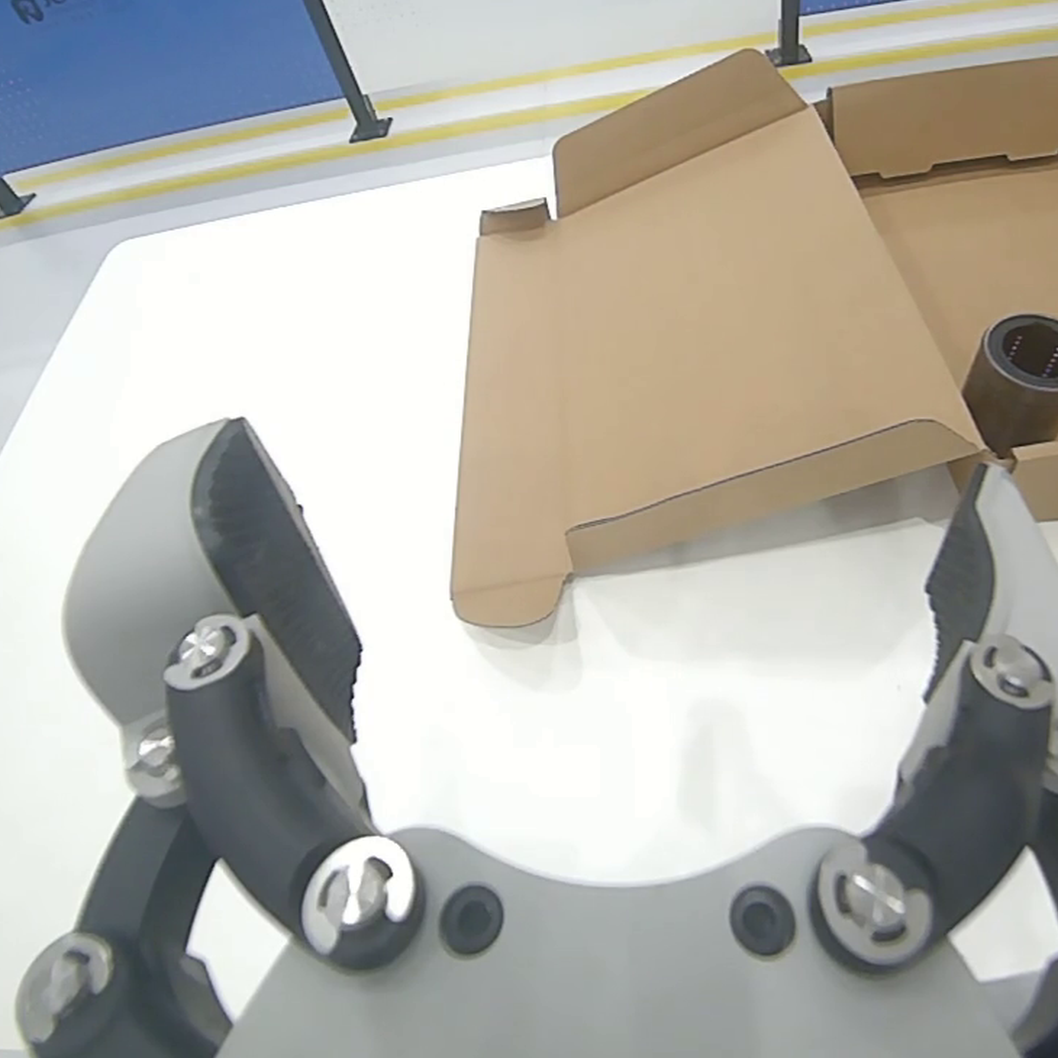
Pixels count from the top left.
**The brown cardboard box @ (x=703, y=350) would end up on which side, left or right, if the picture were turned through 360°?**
right

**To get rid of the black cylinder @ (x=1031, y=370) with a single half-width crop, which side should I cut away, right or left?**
right

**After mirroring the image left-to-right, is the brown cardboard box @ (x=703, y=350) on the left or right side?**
left

